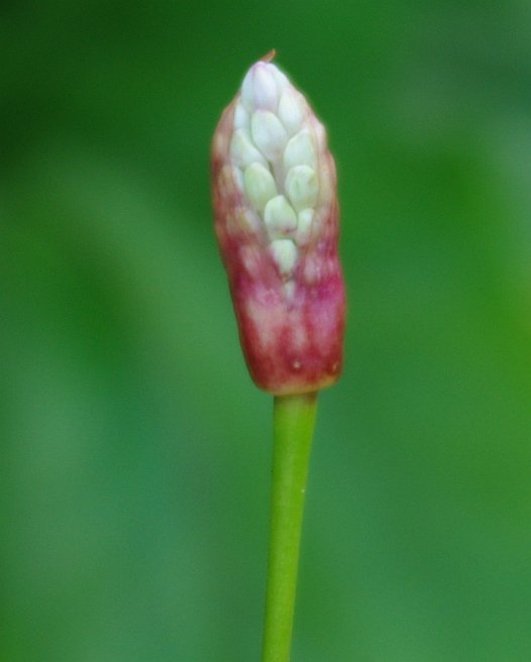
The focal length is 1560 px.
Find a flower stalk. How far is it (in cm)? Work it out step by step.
Position in the image: (283, 293)
Edge pixels: (268, 61), (288, 661)
Apparent span = √((288 − 268)² + (661 − 61)²) = 600 px
Physical span ≈ 3.9 cm
Distance from the camera = focal length × physical span / apparent span = 1560 × 3.9 / 600 = 10.1 cm
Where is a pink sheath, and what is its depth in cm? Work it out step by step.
Position in the image: (259, 290)
Edge pixels: (225, 110), (312, 391)
Apparent span = √((312 − 225)² + (391 − 110)²) = 294 px
Physical span ≈ 1.9 cm
Distance from the camera = focal length × physical span / apparent span = 1560 × 1.9 / 294 = 10.1 cm
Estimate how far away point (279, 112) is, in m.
0.10
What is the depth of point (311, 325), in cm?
10.2
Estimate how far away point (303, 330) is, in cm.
10.2
